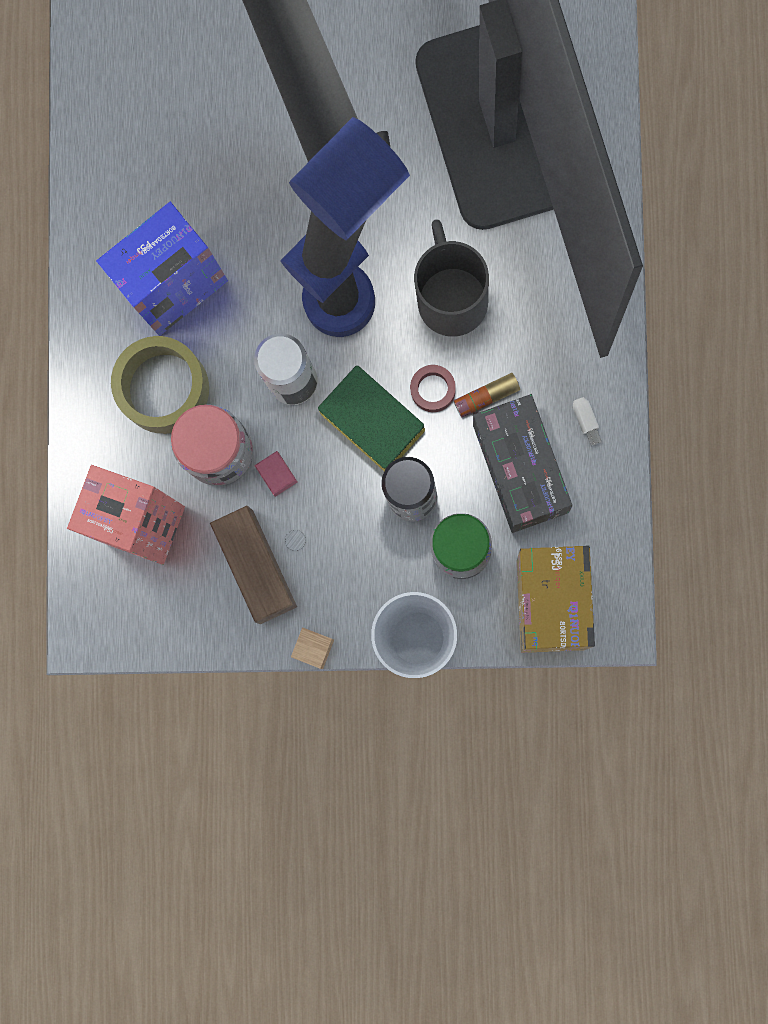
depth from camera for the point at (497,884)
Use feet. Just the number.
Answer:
8.3
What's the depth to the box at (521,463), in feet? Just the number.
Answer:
5.9
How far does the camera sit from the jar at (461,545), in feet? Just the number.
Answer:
5.9
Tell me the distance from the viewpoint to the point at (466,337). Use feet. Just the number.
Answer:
6.3
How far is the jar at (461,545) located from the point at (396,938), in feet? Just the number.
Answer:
3.1
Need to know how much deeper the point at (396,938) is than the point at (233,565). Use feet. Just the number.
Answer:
2.2
